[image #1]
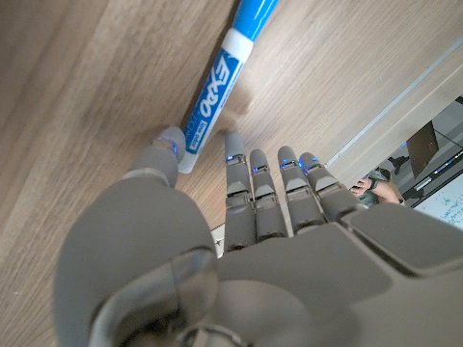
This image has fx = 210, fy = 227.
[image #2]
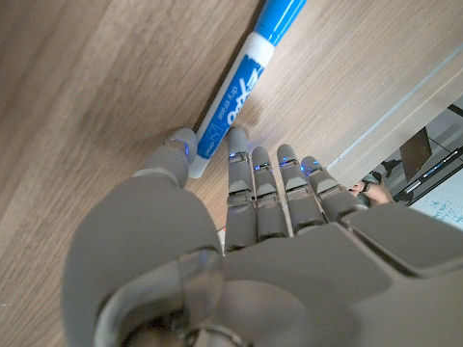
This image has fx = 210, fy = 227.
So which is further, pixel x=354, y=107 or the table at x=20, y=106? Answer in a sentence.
Pixel x=354, y=107 is farther.

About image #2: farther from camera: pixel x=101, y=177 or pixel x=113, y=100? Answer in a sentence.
I'd go with pixel x=101, y=177.

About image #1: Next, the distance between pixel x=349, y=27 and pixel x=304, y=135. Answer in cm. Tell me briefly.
10 centimeters or so.

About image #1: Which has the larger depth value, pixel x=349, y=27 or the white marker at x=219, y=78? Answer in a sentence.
My answer is pixel x=349, y=27.

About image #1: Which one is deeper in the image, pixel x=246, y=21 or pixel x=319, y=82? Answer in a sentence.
Pixel x=319, y=82 is farther.

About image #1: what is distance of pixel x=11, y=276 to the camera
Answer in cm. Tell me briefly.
Roughly 15 centimeters.

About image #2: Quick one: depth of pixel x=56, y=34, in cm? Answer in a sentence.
It's roughly 7 centimeters from the lens.

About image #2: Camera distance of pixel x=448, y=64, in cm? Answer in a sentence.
The camera is 28 centimeters from pixel x=448, y=64.

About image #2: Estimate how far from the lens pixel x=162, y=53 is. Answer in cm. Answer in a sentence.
Its depth is about 9 centimeters.

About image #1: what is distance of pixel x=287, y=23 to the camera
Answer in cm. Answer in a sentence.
The camera is 14 centimeters from pixel x=287, y=23.

